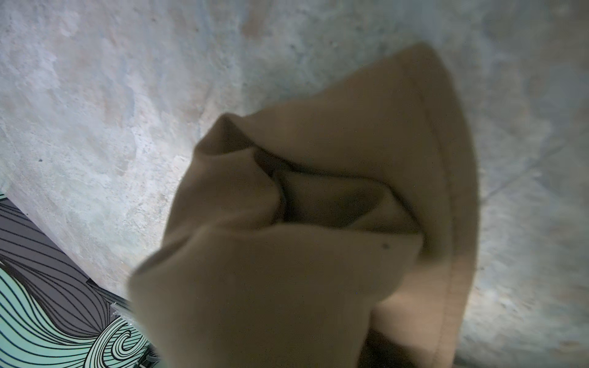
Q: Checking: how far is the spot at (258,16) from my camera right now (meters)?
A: It's about 0.061 meters away.
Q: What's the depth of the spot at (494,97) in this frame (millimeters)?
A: Somewhere near 51 millimeters.
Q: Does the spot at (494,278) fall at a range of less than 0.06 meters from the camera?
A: No
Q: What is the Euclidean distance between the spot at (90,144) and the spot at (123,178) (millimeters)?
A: ~27 millimeters
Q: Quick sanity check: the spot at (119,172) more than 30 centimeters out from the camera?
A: No
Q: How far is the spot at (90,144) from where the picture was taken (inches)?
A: 5.3 inches.
